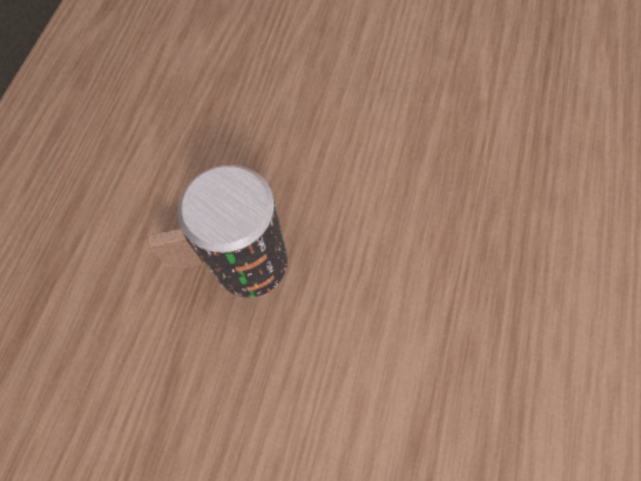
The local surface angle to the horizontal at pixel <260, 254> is 90 deg.
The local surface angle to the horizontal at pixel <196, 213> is 0 deg.
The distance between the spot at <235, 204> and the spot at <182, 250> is 10.1 cm.
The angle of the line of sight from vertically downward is 22 deg.
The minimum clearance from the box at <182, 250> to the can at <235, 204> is 1.0 cm.
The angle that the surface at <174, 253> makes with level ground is 90 deg.
